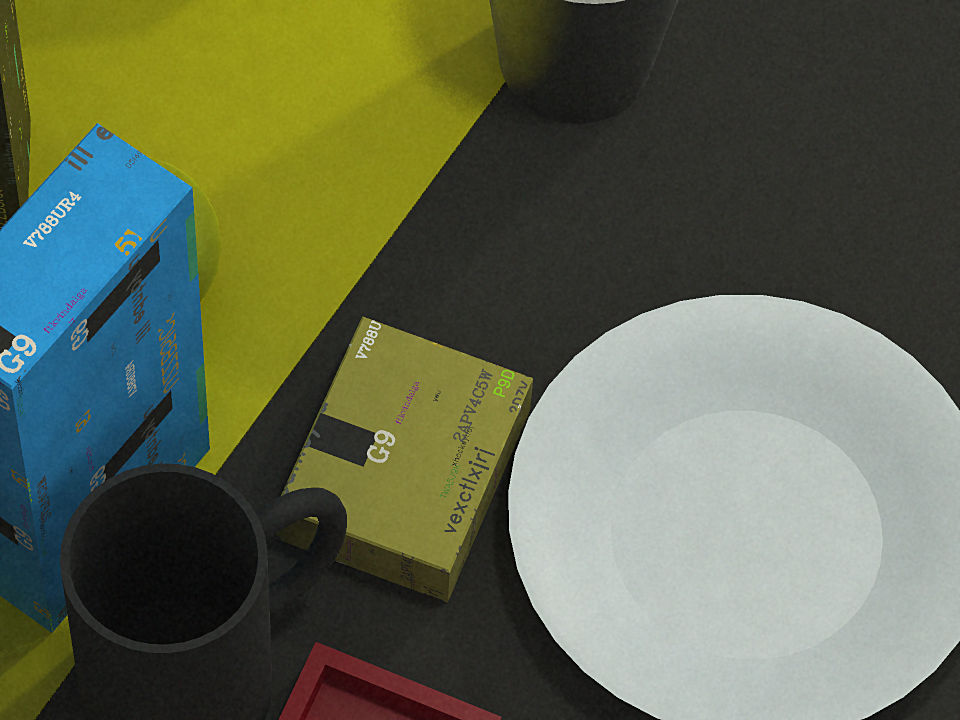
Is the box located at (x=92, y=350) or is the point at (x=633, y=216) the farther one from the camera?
Of the box located at (x=92, y=350) and the point at (x=633, y=216), the one farther from the camera is the point at (x=633, y=216).
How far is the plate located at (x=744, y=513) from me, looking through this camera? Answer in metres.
Looking through the camera, the plate located at (x=744, y=513) is about 1.45 metres away.
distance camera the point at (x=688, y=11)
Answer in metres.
The estimated depth of the point at (x=688, y=11) from the camera is 1.54 metres.
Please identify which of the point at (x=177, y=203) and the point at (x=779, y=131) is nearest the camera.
Of the point at (x=177, y=203) and the point at (x=779, y=131), the camera is closer to the point at (x=177, y=203).
